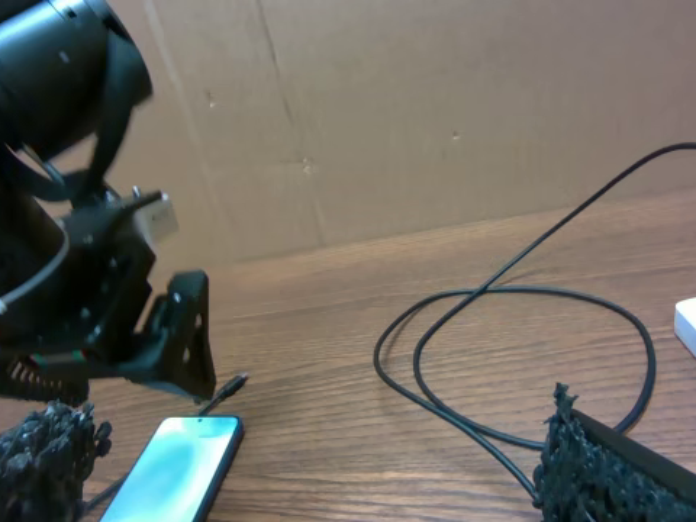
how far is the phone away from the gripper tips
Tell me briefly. Around 28.5 centimeters to the phone.
